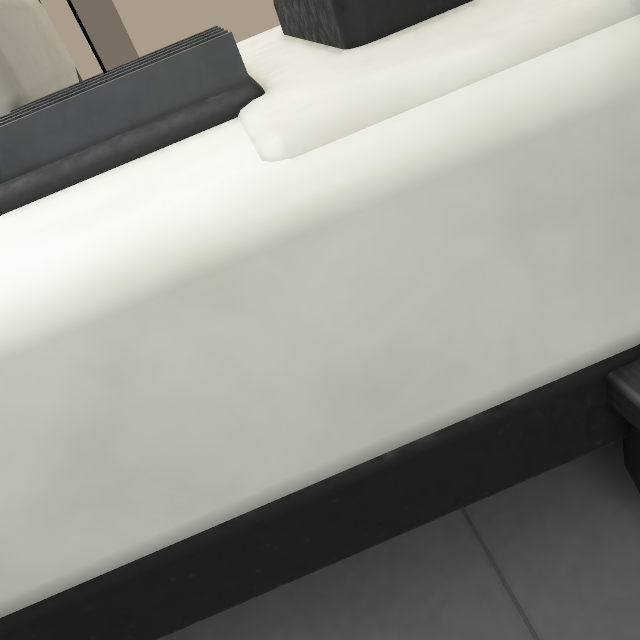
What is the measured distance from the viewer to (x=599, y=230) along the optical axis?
0.996 metres

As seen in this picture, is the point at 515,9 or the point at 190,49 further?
the point at 190,49

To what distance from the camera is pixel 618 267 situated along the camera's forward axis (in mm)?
1045

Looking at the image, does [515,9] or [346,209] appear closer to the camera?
[346,209]

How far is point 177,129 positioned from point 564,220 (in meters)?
0.788

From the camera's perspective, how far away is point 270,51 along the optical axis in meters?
1.794

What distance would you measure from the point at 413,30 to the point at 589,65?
0.476 metres

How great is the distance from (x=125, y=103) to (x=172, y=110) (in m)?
0.096

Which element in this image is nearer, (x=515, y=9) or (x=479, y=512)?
(x=515, y=9)

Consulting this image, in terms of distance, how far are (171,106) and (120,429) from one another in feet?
2.261

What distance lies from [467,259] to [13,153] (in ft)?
3.140

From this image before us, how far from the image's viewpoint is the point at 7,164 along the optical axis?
3.918ft

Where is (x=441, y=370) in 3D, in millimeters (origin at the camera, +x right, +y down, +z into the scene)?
(231, 96, 1070)

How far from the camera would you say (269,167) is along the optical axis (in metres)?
0.877

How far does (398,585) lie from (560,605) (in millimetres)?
432

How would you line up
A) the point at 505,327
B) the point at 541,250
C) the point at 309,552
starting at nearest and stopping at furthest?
the point at 541,250 < the point at 505,327 < the point at 309,552

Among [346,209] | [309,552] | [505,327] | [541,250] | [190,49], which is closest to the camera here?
[346,209]

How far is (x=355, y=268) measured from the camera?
0.927 meters

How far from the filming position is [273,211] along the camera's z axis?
2.837ft

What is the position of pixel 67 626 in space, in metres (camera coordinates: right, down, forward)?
(-0.561, 0.681, 1.252)

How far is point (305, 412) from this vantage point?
3.436ft

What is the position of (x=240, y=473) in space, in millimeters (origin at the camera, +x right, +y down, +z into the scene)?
(-153, 295, 1084)

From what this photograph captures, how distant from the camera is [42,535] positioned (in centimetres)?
105.0
